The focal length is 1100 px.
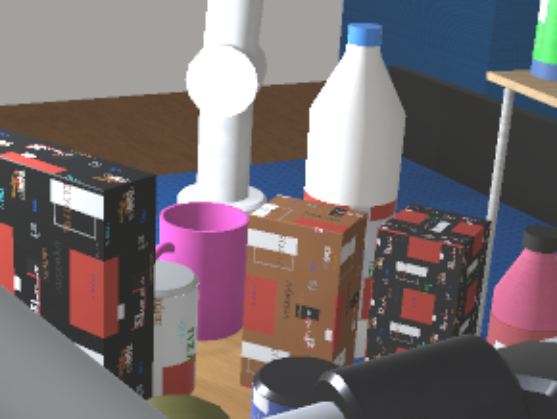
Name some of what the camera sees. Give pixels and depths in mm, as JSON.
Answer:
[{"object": "mug", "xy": [210, 260], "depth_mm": 1044}]

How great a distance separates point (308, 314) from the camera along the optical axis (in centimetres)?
94.0

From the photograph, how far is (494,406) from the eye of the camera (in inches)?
17.10

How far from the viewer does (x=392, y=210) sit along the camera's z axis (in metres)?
1.026

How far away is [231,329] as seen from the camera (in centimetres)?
108.3

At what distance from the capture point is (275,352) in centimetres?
96.5

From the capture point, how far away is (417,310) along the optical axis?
859 mm

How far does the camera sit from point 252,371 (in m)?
0.981

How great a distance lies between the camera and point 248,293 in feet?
3.144
